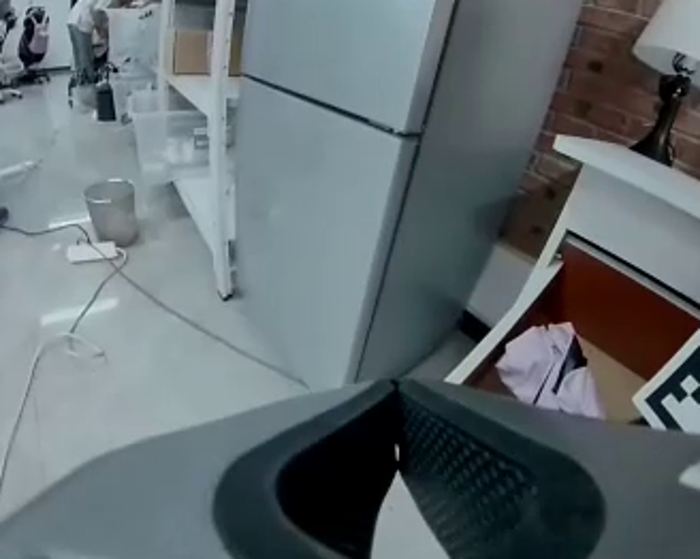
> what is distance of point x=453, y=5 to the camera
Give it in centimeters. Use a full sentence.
Looking through the camera, point x=453, y=5 is about 27.0 centimeters away.
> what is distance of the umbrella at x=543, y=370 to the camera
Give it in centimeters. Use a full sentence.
Looking through the camera, the umbrella at x=543, y=370 is about 26.1 centimeters away.
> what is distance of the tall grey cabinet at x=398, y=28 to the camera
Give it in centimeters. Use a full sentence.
Looking through the camera, the tall grey cabinet at x=398, y=28 is about 29.0 centimeters away.
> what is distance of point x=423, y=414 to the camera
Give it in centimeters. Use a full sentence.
Looking through the camera, point x=423, y=414 is about 9.4 centimeters away.
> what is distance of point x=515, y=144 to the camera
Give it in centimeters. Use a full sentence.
Looking through the camera, point x=515, y=144 is about 57.8 centimeters away.
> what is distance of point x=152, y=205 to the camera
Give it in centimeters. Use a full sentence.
Looking through the camera, point x=152, y=205 is about 131.6 centimeters away.
